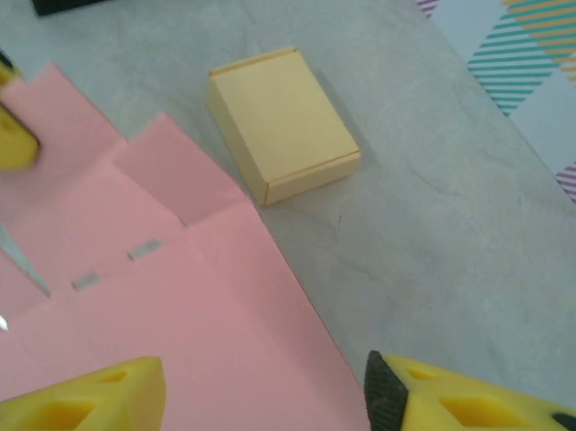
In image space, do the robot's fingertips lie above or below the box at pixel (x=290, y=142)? The robot's fingertips appear below the box at pixel (x=290, y=142) in the image.
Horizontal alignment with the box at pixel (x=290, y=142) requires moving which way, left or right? The answer is right.
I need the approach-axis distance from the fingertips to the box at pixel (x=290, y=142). 30.7 cm from the fingertips.
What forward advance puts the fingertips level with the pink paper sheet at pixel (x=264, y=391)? 6.8 cm forward.
